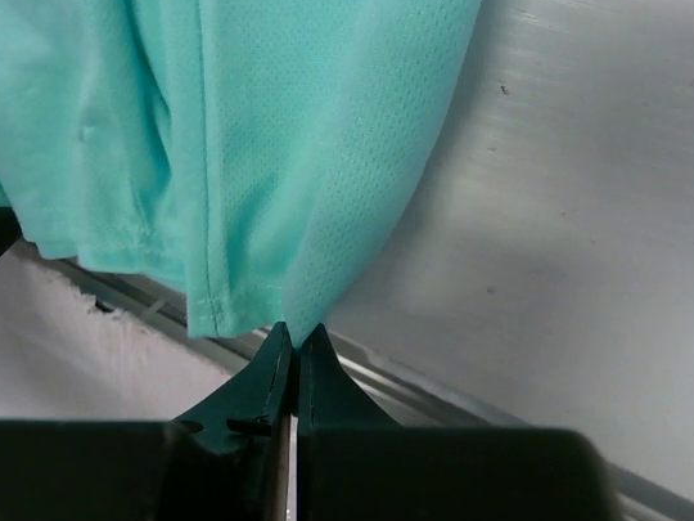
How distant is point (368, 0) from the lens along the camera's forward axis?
0.114 metres

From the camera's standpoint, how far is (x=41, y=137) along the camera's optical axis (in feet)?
0.582

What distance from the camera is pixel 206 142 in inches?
5.55

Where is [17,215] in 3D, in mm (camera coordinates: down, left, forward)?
(-19, 137, 201)

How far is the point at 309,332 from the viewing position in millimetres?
130

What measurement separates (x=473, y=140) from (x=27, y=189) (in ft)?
0.558

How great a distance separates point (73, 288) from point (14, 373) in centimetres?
14.0

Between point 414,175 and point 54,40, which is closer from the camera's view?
point 414,175

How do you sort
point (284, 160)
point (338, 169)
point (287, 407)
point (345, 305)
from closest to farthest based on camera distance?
point (287, 407) → point (338, 169) → point (284, 160) → point (345, 305)

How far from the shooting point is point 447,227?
0.136m

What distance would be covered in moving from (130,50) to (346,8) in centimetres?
6.6

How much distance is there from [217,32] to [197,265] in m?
0.066

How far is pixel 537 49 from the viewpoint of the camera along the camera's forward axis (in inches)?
4.24

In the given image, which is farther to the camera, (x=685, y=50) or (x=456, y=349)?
(x=456, y=349)

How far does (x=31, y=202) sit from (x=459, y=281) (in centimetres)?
16.7

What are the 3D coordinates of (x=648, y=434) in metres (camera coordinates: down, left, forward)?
(0.048, -0.083, 0.139)

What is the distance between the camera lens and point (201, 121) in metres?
0.139

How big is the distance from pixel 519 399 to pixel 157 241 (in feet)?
0.415

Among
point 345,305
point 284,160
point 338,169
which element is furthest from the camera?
point 345,305

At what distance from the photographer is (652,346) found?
0.127 m

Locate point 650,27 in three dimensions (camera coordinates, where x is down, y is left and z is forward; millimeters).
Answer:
(-44, -57, 98)

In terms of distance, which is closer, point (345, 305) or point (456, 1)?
point (456, 1)

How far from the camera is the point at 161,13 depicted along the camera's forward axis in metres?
0.131
